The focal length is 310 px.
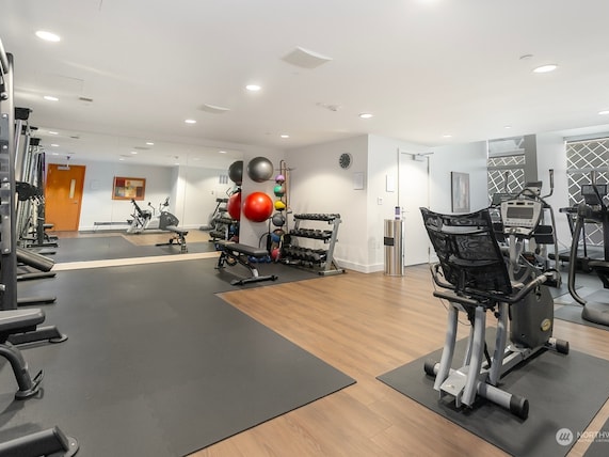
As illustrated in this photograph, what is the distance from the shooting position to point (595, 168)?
6.62 metres

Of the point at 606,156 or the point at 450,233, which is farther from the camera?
the point at 606,156

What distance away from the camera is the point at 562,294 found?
430cm

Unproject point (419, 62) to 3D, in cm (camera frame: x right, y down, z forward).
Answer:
(101, -145, 270)

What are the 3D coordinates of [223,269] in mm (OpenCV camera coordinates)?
(-1464, 739, 5471)

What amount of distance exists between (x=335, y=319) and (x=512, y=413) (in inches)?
65.7

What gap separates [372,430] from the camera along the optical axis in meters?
1.61

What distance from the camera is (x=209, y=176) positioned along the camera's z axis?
7.44 meters

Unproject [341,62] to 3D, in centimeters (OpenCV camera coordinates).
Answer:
(33, -147, 272)

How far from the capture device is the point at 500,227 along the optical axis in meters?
4.09

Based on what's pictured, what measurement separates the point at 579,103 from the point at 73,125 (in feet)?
24.3

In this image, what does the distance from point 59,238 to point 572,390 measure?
9800 millimetres

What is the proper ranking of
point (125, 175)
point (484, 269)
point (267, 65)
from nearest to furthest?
point (484, 269) → point (267, 65) → point (125, 175)

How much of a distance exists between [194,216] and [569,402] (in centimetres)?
734

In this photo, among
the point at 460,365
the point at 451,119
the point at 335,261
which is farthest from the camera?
the point at 335,261

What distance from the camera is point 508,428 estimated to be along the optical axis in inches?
64.5

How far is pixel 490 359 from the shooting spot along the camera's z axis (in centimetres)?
206

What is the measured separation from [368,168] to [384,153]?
0.54m

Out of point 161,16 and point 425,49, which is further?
point 425,49

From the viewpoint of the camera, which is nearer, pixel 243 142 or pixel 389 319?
pixel 389 319

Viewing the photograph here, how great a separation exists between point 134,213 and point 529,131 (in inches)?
335

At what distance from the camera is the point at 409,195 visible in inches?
240

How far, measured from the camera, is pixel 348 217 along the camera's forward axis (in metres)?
5.83
